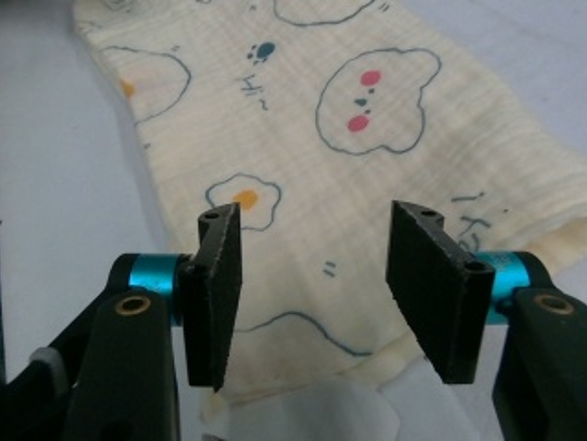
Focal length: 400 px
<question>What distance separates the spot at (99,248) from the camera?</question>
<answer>6.1 in.</answer>
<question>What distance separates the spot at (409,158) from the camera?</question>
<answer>6.2 in.</answer>
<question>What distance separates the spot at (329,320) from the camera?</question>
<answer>5.0 in.</answer>
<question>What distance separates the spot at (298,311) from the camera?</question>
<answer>5.1 in.</answer>
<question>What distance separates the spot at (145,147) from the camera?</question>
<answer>7.3 in.</answer>
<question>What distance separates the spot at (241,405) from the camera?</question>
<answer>4.6 in.</answer>
